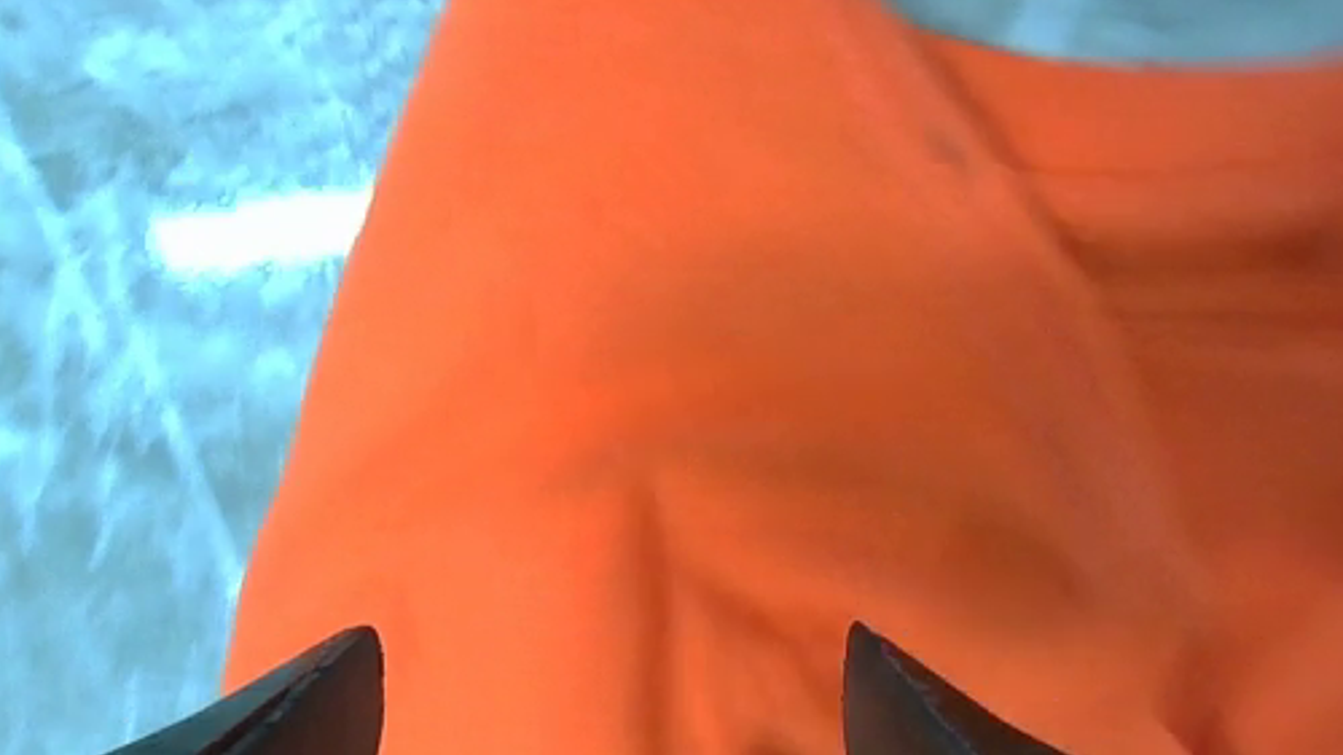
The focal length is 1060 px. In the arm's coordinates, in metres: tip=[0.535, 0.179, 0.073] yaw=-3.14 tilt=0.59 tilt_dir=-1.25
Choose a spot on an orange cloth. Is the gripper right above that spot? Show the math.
Orange cloth: pixel (774, 315)
Going straight down, the gripper lands at: (670, 547)
Offset right in the image ≈ 0.018 m
Offset up in the image ≈ 0.042 m
Image right, in the arm's axes = (cos(yaw), sin(yaw)) = (cos(-3.14), sin(-3.14)) = (-1.000, -0.002)
Image up, in the arm's axes = (-sin(yaw), cos(yaw)) = (0.002, -1.000)
Move = offset right * image right + offset up * image up = 0.018 * (-1.000, -0.002) + 0.042 * (0.002, -1.000) = (-0.018, -0.042) m
Target = tip + move = (0.535, 0.179) + (-0.018, -0.042) = (0.517, 0.137) m
Length of the move = sqrt((-0.018)^2 + (-0.042)^2) = 0.046 m
Lined up (within 0.02 m)? 0.046 >= 0.02, so no
